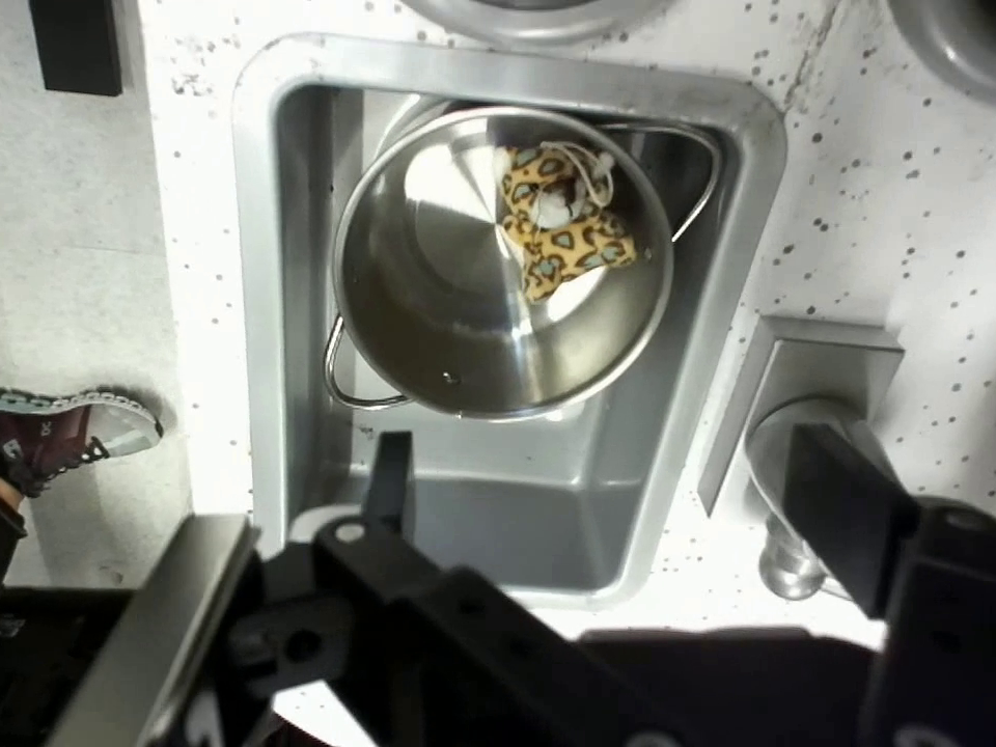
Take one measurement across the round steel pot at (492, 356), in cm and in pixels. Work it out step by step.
Real size ≈ 12.1 cm
Opposite edges: (334, 249), (671, 277)
Size in the image = √((671 − 334)² + (277 − 249)²) = 338 px
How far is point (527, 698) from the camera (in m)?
0.08
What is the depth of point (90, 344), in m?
0.88
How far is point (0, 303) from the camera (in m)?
0.85
